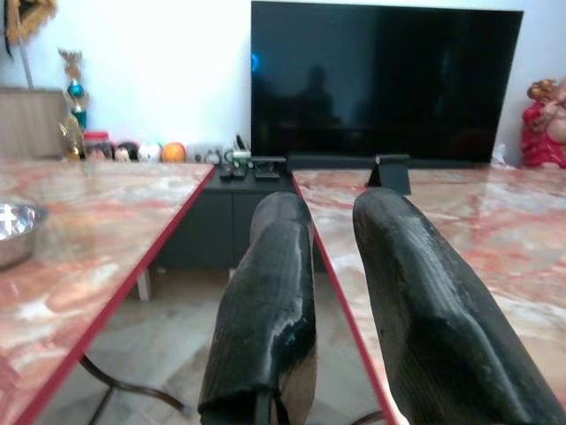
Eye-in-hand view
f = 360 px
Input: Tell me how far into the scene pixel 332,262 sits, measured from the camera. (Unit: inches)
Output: 16.8
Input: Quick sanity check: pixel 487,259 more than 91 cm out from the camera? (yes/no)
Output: No.
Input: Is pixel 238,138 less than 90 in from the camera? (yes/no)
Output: Yes.
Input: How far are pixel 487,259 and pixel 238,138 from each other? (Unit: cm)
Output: 127.0
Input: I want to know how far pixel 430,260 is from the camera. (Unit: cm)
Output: 6.4
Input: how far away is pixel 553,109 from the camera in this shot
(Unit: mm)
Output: 1404
